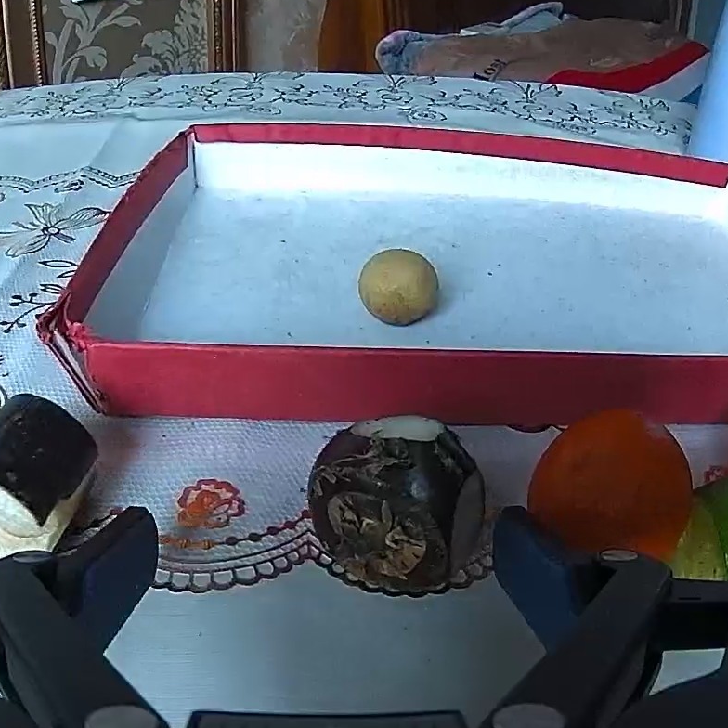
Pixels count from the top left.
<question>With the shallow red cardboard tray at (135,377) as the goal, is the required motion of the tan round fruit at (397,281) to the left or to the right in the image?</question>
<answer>Left</answer>
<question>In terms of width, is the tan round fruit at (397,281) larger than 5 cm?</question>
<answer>Nope</answer>
